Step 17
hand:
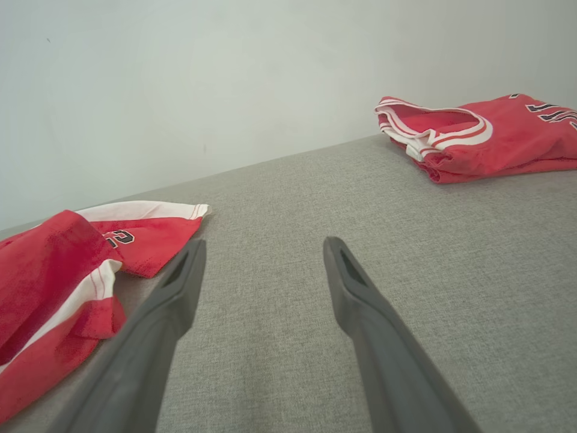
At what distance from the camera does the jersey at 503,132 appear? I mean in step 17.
27.6cm or so.
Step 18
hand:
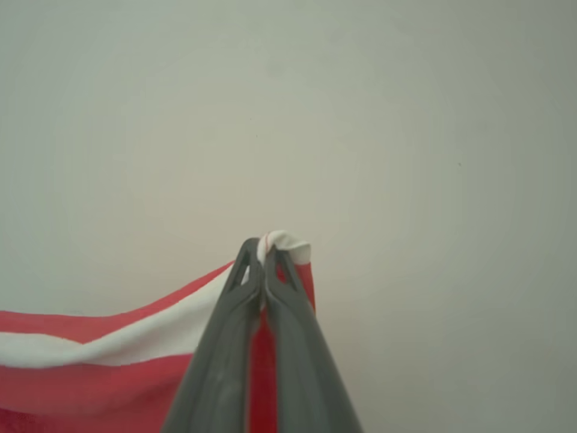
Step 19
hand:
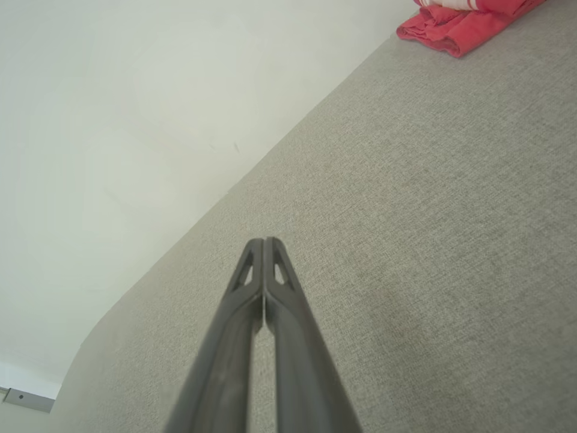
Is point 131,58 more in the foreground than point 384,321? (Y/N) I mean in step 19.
N
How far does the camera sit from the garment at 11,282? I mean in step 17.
It's 17.9cm away.
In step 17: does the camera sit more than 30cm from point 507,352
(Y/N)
N
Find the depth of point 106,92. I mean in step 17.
Roughly 53.0cm from the viewpoint.
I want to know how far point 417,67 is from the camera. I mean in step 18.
33.1cm.
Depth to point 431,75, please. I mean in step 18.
32.9cm.
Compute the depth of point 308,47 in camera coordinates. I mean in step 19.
53.8cm or so.
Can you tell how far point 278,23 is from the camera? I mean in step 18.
Depth: 35.6cm.
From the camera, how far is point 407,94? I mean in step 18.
Roughly 33.5cm from the viewpoint.
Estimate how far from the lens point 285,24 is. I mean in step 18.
Point 285,24 sits about 35.4cm away.
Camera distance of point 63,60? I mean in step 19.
It's 50.3cm away.
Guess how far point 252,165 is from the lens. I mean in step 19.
Estimated at 64.1cm.
